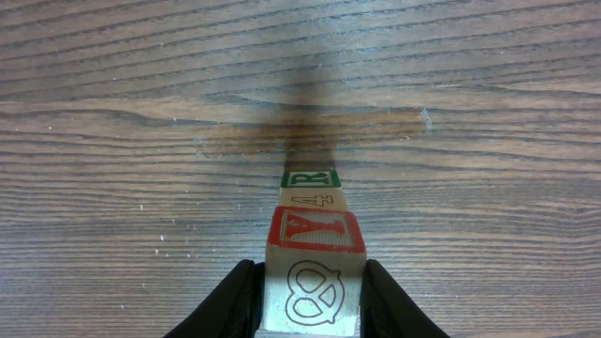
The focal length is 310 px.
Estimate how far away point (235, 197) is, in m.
0.180
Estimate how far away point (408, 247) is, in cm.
18.9
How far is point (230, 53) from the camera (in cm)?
15.8
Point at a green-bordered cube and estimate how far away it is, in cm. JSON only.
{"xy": [295, 178], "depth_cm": 16.1}
